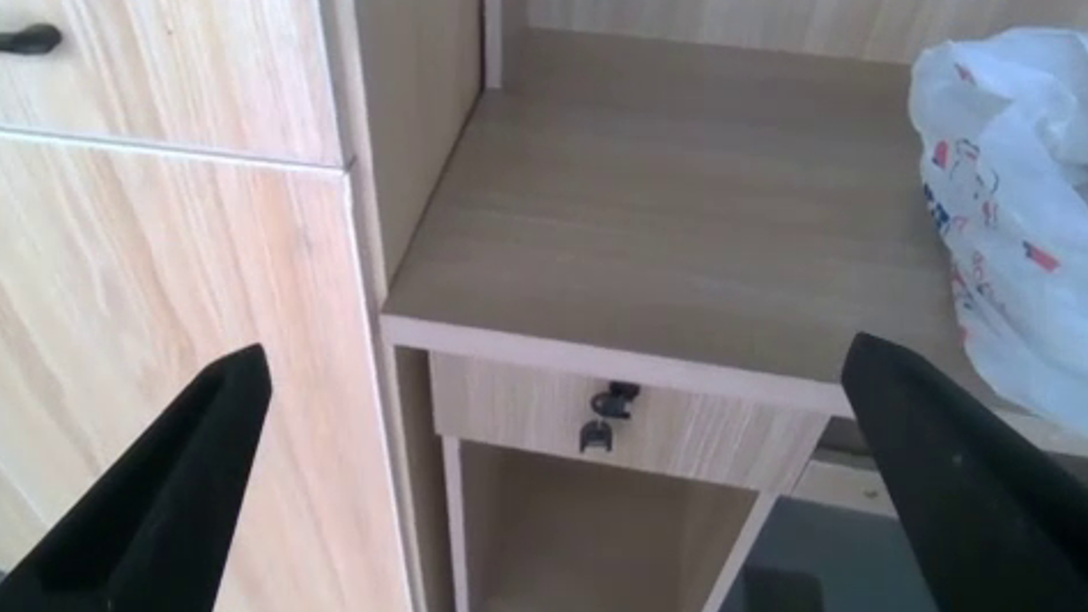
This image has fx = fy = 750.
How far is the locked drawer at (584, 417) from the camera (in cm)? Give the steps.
True size ≈ 28.7 cm
Edges: (432, 392), (809, 454)
Size in the image = √((809 - 432)² + (454 - 392)²) = 382 px
Distance from the camera = focal length · true size / size in the image = 750 · 28.7 / 382 = 56.3 cm
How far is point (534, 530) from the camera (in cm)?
105.9
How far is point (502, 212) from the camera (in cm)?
59.4
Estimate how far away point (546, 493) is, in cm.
109.5
